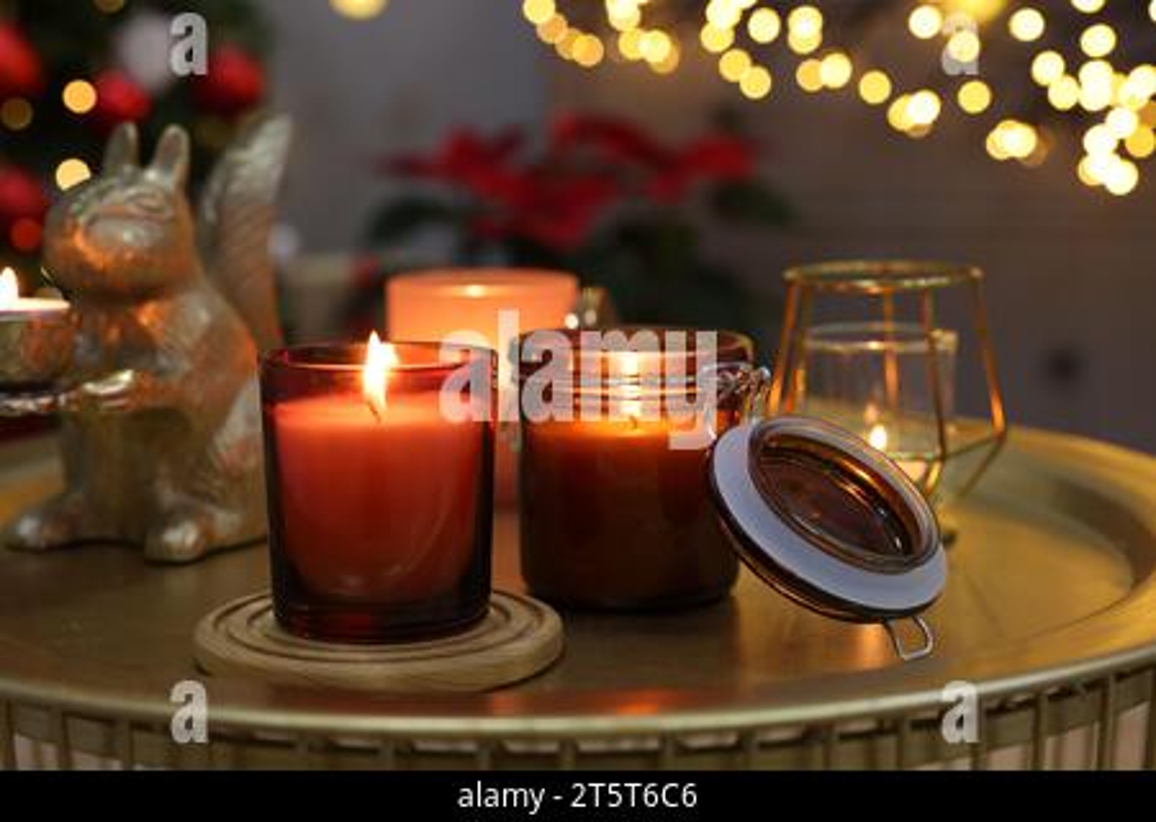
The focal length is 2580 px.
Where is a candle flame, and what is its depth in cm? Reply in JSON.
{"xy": [378, 373], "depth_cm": 85.8}
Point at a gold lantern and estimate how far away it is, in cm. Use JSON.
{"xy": [892, 366], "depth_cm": 109.5}
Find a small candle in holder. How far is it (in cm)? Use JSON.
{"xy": [378, 489], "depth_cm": 86.7}
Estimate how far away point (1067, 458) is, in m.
1.165
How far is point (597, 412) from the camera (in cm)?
92.4
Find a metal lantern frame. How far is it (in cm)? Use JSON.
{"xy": [887, 296], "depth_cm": 109.9}
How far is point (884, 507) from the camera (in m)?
0.903
